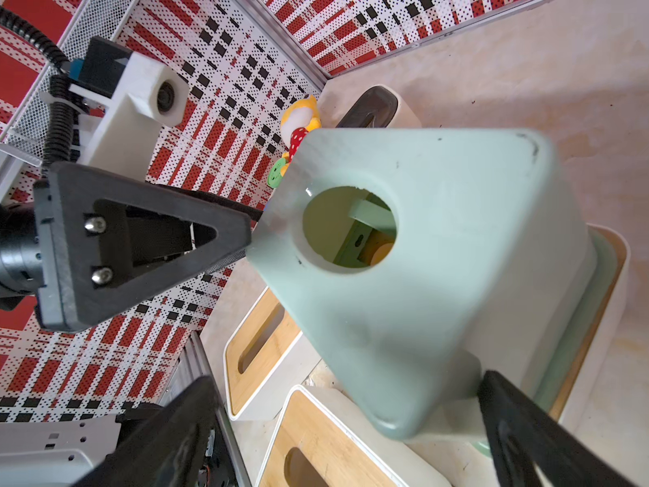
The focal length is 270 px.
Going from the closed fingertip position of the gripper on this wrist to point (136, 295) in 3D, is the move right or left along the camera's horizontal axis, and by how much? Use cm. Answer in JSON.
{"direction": "left", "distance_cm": 9.2}

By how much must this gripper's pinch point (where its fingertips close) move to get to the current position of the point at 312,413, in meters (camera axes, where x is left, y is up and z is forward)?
(0.018, -0.113, 0.186)

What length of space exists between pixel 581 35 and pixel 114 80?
44.0 centimetres

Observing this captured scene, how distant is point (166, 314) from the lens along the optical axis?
69.6cm

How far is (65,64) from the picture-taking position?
170 millimetres

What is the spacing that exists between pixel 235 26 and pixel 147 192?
27.27 inches

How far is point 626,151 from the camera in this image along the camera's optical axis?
0.707 feet

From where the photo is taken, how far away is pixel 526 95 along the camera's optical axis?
0.300m

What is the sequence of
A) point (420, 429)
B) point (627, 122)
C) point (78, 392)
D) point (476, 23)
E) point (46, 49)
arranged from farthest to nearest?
1. point (78, 392)
2. point (476, 23)
3. point (627, 122)
4. point (46, 49)
5. point (420, 429)

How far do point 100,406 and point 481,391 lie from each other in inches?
33.97

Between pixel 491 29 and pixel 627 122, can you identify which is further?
pixel 491 29

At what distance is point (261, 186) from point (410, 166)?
68.5cm

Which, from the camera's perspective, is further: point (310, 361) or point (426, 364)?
point (310, 361)

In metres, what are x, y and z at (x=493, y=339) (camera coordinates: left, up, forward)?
(-0.057, -0.030, 0.088)

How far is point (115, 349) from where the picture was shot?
0.656 meters

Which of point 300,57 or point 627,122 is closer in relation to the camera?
point 627,122

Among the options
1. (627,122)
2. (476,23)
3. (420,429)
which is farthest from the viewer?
(476,23)

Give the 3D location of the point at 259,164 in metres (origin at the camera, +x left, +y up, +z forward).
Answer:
(0.171, 0.200, 0.746)

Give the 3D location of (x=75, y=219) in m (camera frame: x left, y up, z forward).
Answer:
(0.104, 0.010, 0.121)

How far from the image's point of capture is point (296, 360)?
36.1 centimetres

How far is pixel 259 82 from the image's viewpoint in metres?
0.696

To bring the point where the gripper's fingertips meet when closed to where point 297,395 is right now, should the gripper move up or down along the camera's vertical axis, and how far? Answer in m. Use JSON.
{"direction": "down", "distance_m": 0.107}

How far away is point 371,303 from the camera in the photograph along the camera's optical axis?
0.105 m

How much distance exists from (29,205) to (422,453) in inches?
13.47

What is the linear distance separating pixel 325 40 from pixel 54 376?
911mm

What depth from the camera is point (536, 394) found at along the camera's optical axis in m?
0.123

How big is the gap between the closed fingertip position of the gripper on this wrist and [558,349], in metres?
0.110
